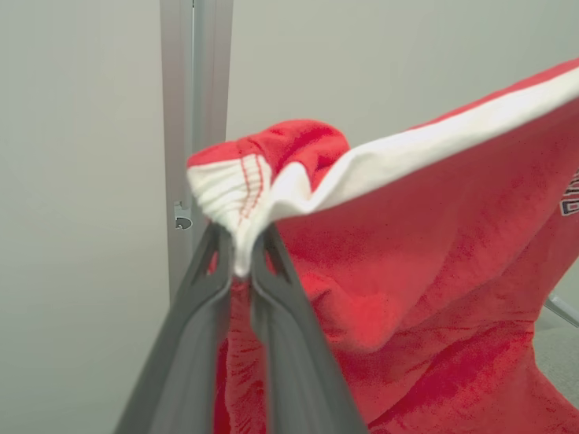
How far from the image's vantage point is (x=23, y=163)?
261 mm

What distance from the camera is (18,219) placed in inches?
11.02

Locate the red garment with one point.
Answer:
(433, 274)

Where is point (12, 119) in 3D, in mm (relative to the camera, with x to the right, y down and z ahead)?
(-196, -70, 243)

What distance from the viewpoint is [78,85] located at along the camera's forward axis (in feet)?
0.897

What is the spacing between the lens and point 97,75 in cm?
28.4

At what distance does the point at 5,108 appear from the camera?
23.6 cm

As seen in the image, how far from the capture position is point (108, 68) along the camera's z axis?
0.289 m

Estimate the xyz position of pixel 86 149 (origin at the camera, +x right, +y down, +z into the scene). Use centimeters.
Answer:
(-16.9, -5.7, 29.8)

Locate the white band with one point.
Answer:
(471,127)

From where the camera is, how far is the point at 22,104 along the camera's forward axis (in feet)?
0.802

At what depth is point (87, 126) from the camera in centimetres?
29.1
